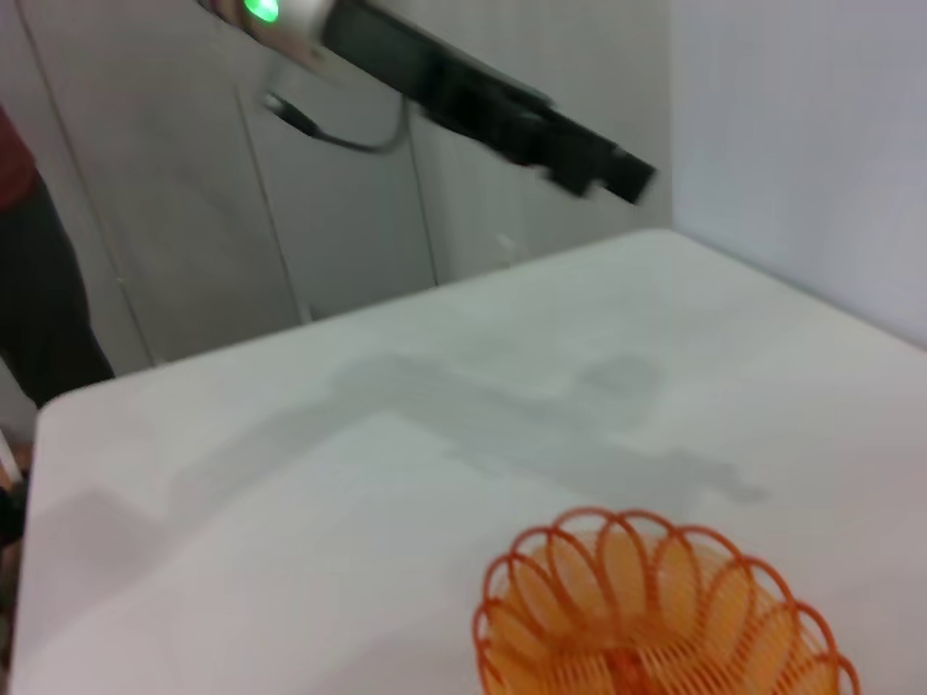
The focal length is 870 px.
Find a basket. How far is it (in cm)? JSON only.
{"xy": [606, 601], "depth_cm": 41.6}
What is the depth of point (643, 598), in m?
0.41
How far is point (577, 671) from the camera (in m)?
0.39
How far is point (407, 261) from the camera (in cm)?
225.1
